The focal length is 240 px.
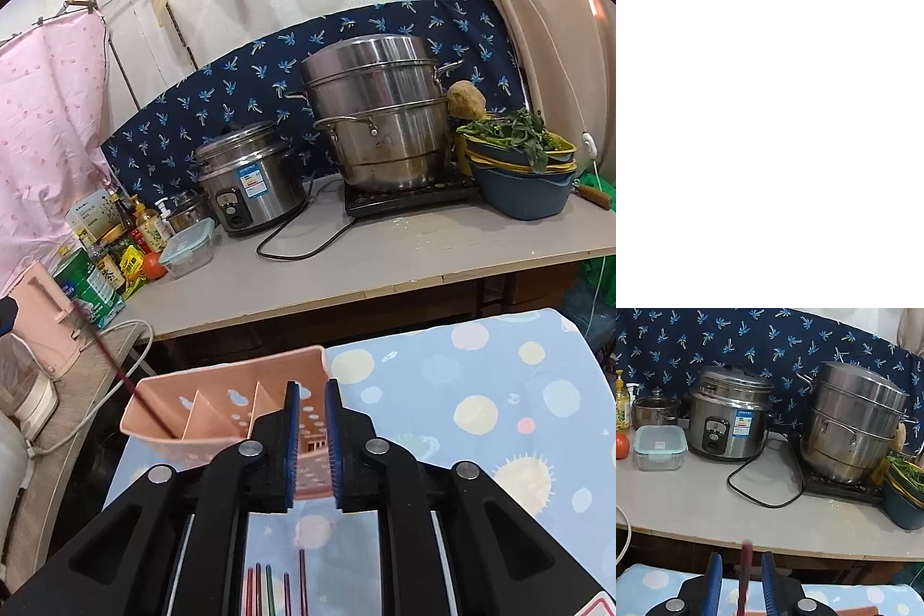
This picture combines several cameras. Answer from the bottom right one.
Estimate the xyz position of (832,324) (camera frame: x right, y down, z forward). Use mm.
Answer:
(250, -527, 796)

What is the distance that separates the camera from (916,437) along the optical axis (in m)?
0.90

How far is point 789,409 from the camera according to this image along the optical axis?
0.98m

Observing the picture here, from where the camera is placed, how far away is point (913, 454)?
934mm

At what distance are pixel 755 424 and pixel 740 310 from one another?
45.3 cm

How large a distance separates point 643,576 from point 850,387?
62.3cm

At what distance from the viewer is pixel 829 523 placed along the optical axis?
1.904 ft

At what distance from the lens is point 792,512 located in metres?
0.58

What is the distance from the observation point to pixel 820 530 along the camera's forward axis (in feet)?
1.79

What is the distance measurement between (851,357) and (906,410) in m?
0.32

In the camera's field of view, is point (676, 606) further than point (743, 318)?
No

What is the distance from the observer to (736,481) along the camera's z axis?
2.101ft

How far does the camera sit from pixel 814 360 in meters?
0.86

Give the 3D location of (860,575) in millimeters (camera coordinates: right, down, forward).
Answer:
(333, 386, 753)

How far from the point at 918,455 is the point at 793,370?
2.122 ft

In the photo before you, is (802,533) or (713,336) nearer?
(802,533)

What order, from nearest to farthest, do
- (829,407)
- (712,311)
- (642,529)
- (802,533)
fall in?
(642,529) < (802,533) < (829,407) < (712,311)

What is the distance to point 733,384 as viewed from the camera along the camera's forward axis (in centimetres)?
61.8

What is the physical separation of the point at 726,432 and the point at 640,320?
0.60 metres

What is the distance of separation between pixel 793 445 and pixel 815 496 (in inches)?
10.16

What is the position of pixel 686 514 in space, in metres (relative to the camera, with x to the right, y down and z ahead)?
(-0.175, 0.109, 0.483)

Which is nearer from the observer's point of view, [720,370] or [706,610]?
[706,610]

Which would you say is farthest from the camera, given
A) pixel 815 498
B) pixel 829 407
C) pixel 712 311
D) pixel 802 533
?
pixel 712 311
